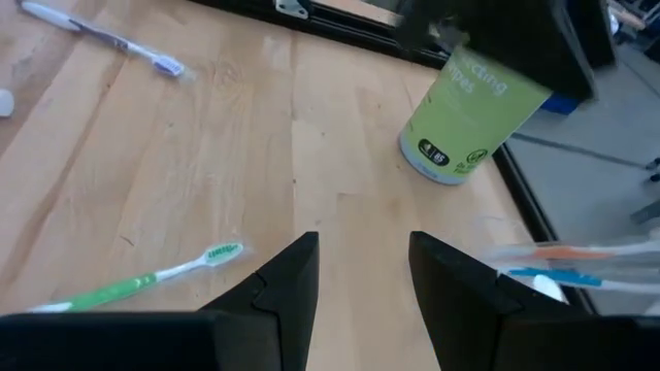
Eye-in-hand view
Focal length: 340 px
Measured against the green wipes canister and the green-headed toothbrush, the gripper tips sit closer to the green-headed toothbrush.
